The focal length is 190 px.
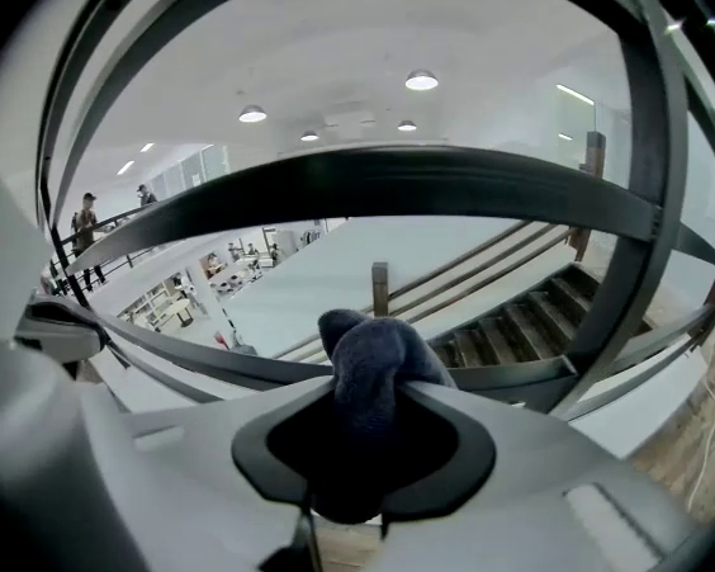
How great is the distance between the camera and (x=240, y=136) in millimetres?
3802

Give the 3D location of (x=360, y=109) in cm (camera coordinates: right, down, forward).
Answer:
(1.6, -510.0, 434.5)

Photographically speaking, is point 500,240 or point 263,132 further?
point 263,132

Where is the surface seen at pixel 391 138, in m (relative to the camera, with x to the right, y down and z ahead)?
(1.027, -4.760, 5.192)

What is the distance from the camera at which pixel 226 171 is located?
3.993 meters

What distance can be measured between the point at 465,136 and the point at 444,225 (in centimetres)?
420.4

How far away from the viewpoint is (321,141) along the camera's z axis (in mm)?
5557

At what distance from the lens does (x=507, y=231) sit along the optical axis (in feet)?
4.128

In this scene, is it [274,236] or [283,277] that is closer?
[283,277]

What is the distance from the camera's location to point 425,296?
167.4cm

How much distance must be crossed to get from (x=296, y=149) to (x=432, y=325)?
7.272 meters

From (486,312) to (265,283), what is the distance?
90.19 inches

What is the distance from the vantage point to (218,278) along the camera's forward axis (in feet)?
13.573

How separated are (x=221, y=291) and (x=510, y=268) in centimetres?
538.0

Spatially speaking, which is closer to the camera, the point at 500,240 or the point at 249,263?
the point at 500,240

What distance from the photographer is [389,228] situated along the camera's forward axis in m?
1.487

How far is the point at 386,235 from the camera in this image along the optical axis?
1.516 meters

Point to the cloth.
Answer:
(372, 353)
